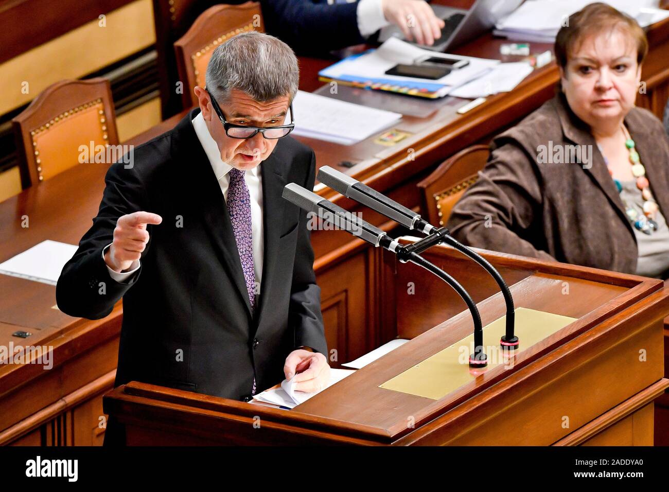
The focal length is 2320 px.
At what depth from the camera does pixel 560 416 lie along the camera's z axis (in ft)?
15.1

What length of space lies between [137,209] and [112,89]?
5590mm

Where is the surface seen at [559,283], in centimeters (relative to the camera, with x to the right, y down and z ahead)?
(51, 9, 527)

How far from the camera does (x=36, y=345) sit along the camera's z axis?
18.6 ft

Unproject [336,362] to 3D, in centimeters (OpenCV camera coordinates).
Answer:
(1, 37, 741)

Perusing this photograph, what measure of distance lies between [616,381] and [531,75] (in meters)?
4.23

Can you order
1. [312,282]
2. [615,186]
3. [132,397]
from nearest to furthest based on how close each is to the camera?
[132,397], [312,282], [615,186]

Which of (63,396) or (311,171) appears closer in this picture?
(311,171)

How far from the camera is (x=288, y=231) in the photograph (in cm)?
484

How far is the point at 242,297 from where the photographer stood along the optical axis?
184 inches

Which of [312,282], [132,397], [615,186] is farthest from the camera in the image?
[615,186]

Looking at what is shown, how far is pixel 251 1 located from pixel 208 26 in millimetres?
616

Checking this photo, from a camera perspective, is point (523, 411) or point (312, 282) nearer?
point (523, 411)

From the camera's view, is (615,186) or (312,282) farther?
(615,186)

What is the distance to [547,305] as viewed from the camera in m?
5.06

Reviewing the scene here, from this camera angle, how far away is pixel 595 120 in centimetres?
709

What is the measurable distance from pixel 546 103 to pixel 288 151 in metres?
2.49

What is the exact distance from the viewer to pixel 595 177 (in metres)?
7.06

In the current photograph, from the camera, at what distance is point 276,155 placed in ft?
15.8

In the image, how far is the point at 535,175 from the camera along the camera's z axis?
7039mm

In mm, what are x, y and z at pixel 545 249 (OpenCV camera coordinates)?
(650, 12, 7145)

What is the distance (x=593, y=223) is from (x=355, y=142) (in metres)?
1.28

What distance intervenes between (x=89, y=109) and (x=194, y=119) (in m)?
3.37
